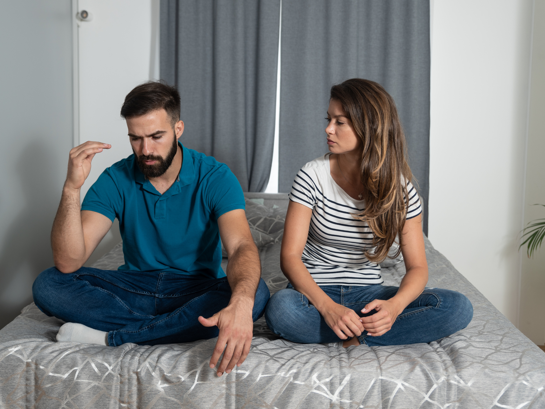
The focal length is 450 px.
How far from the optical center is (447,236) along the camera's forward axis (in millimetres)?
2928

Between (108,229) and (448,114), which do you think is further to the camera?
(448,114)

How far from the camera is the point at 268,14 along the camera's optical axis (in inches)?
111

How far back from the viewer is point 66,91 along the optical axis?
2.78 meters

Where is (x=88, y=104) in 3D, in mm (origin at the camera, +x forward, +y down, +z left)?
(2953, -673, 1238)

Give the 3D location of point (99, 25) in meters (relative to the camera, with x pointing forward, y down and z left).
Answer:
(2.90, -1.18, 1.14)

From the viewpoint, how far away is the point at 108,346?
1.18m

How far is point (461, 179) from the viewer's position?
2.89m

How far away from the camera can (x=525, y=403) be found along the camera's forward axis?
3.31ft

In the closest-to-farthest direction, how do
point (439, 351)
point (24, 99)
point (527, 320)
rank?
1. point (439, 351)
2. point (24, 99)
3. point (527, 320)

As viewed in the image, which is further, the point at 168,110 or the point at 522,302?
the point at 522,302

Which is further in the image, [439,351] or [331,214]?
[331,214]

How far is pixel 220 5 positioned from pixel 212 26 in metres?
0.14

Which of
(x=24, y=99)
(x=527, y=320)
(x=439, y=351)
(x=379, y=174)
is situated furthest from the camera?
(x=527, y=320)

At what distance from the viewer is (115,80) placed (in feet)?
9.64

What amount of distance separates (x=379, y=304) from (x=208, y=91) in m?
2.10

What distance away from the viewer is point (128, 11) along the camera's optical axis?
2.90 m

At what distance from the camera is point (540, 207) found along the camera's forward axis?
2.76 meters

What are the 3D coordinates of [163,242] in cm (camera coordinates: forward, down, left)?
(145, 12, 36)

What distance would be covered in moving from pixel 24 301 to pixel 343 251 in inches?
71.7

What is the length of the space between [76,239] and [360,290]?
0.86 m

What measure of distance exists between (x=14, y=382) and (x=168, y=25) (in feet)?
7.86

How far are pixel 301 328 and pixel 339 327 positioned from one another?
0.11m
